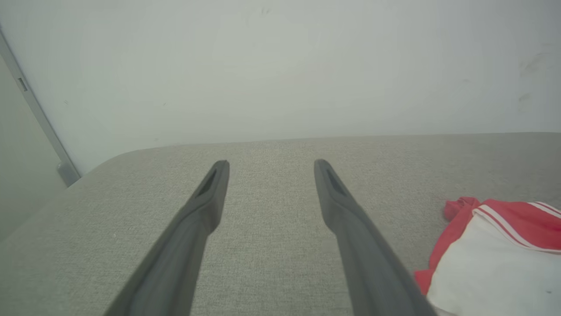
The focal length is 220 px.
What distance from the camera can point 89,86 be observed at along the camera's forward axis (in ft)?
1.985

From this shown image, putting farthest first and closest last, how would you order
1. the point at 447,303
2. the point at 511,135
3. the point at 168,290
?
the point at 511,135, the point at 447,303, the point at 168,290

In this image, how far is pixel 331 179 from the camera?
9.1 centimetres

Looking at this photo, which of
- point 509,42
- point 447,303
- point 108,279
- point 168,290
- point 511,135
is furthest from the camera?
point 509,42

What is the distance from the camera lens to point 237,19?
1.714 ft

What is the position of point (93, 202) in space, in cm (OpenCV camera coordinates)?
(-28.9, 7.9, 31.9)

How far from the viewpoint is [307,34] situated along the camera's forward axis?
1.759 feet

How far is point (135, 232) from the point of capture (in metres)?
0.257

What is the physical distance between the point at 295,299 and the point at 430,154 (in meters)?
0.337

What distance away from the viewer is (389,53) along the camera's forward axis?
1.819ft

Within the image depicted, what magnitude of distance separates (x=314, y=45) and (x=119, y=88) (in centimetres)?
56.8

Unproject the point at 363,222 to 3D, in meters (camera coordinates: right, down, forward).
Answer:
(0.027, 0.023, 0.069)

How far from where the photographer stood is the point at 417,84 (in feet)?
1.945

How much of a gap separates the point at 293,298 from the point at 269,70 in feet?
1.733

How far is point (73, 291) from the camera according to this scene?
198 mm

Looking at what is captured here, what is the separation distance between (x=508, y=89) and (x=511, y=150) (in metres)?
0.380

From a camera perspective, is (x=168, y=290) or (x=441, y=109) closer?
(x=168, y=290)

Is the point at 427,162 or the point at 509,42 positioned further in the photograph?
the point at 509,42

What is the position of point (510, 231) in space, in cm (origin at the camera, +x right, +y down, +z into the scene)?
(22.0, 7.7, 19.1)

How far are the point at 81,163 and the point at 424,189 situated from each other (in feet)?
3.336

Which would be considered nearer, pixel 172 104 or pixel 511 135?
pixel 511 135

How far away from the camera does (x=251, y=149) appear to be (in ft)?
1.424

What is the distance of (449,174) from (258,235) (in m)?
0.295
